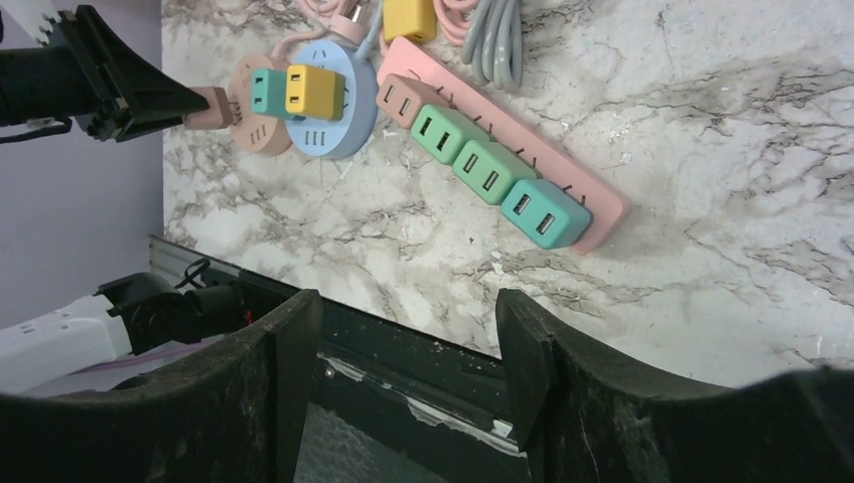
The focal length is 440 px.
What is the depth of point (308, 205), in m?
0.48
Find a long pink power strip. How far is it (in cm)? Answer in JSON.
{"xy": [407, 62], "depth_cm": 34.8}
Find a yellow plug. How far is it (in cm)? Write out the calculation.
Pixel: (315, 85)
Opposite edges: (286, 89), (342, 94)
Apparent span = √((342 − 286)² + (94 − 89)²) = 56 px
Real span ≈ 4.8 cm
Depth = focal length × real span ÷ apparent span = 440 × 4.8 ÷ 56 = 37.7 cm
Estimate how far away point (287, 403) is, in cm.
10.9
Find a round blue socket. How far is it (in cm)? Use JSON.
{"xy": [324, 138], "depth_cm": 41.4}
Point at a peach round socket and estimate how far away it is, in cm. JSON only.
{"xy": [259, 133], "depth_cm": 47.7}
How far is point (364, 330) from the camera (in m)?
0.45
